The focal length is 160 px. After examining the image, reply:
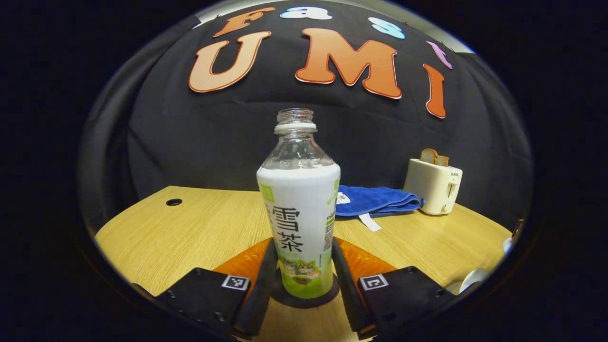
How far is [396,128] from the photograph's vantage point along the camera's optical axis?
1.320 ft

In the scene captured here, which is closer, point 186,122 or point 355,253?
point 355,253

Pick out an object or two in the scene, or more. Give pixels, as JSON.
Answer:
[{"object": "water bottle", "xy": [299, 223]}, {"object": "white dish", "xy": [470, 280]}, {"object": "dark round coaster", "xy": [300, 303]}]

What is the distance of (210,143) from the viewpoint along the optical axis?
0.38m

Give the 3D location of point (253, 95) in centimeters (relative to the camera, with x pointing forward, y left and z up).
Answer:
(34.6, 13.3, 24.1)

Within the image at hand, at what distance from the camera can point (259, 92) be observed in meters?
0.34

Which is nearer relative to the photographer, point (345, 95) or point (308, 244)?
point (308, 244)

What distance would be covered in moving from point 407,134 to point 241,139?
533mm

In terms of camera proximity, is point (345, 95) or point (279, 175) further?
point (345, 95)

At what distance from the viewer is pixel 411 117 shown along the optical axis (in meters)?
0.39

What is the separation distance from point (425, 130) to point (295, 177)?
0.59 meters

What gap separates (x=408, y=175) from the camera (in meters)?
0.44

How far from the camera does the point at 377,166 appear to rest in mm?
448

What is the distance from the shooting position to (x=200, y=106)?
0.34 meters

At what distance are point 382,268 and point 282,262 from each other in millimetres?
80

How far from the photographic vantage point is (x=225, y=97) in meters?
0.34

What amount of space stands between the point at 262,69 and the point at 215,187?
1.435 feet

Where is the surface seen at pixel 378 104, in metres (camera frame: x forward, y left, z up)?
(0.368, -0.224, 0.236)
